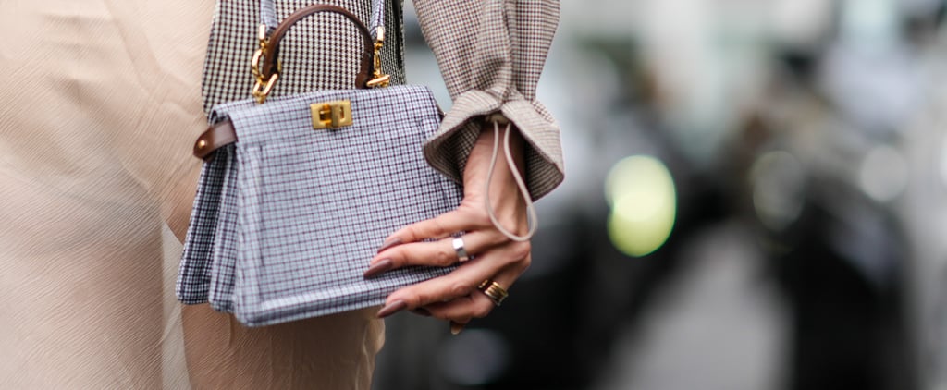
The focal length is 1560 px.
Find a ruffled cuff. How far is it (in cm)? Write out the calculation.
Position in the image: (471, 127)
Edge pixels: (439, 127), (560, 149)
Span in pixels = √((560 - 439)² + (149 - 127)²) = 123 px
Actual span ≈ 11.0 cm
Distance = focal length × actual span / span in pixels = 1560 × 11.0 / 123 = 139.5 cm
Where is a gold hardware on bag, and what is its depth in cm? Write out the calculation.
Position in the image: (259, 73)
Edge pixels: (262, 25), (263, 103)
Span in pixels = √((263 - 262)² + (103 - 25)²) = 78 px
Actual span ≈ 6.8 cm
Distance = focal length × actual span / span in pixels = 1560 × 6.8 / 78 = 136.0 cm
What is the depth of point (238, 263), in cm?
130.6
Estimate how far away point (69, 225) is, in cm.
136.7
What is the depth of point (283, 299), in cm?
130.3
